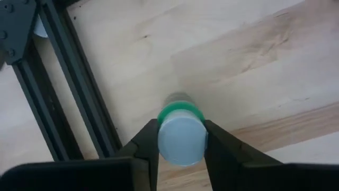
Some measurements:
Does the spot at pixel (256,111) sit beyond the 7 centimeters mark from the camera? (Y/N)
Y
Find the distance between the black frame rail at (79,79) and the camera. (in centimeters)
Somewhere near 18.1 centimeters.
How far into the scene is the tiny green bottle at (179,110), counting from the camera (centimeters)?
About 10.3 centimeters from the camera.
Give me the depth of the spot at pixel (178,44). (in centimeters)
Roughly 17.3 centimeters from the viewpoint.
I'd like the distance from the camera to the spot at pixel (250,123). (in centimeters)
I'd estimate 17.4 centimeters.
